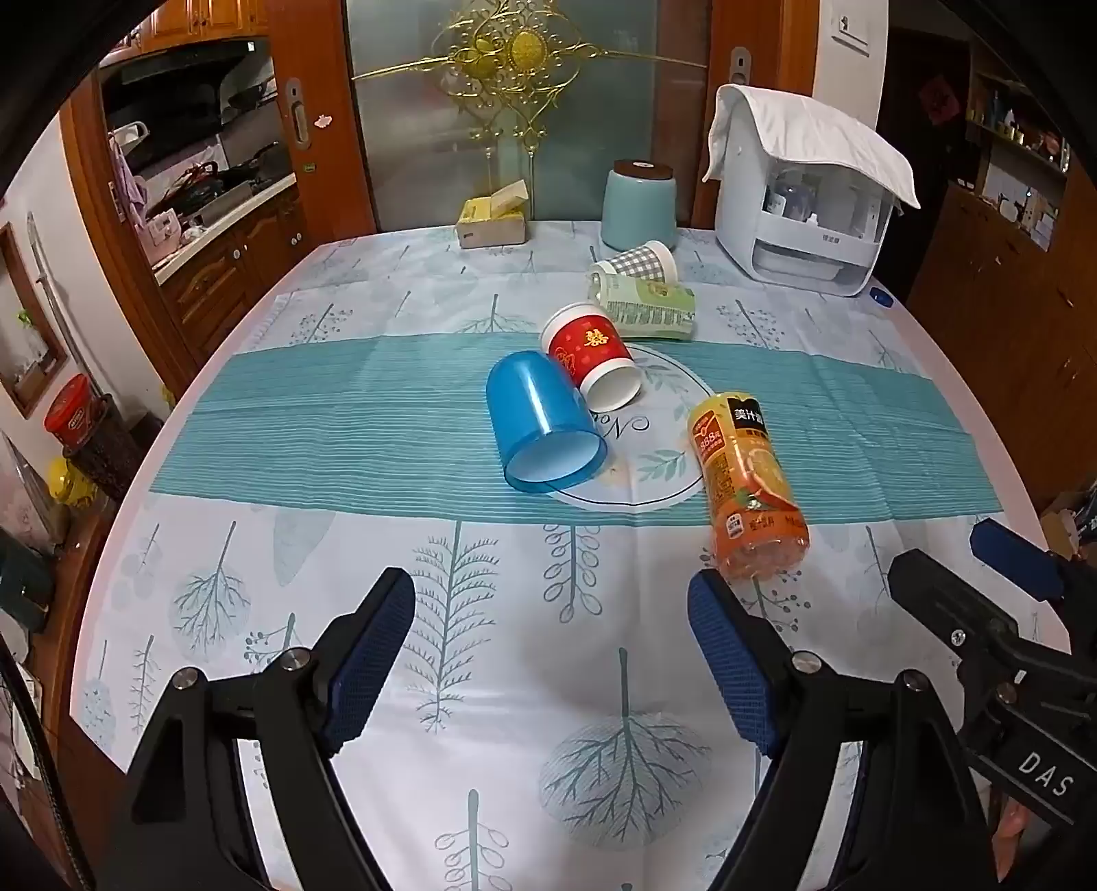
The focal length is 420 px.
> What's the minimum gripper opening that fits around the blue cup near (550, 443)? Answer in a sentence.
The real width of the blue cup near (550, 443) is roughly 6.5 cm.
> What is the length of the blue cup near (550, 443) at its widest or tallest, whichever is longer? Answer in a sentence.
A ruler laid along the blue cup near (550, 443) would read about 10.9 cm.
> When you look at this photo, can you tell me which of the two, the teal jar near (642, 190) or the blue cup near (550, 443), is positioned farther away from the camera that took it? Answer in a sentence.
As for the teal jar near (642, 190) and the blue cup near (550, 443), the farther away is the teal jar.
> Which is farther away in this picture, the tissue box near (493, 221) or the red paper cup near (581, 335)? Answer in a sentence.
For the tissue box near (493, 221) versus the red paper cup near (581, 335), the deeper object is the tissue box.
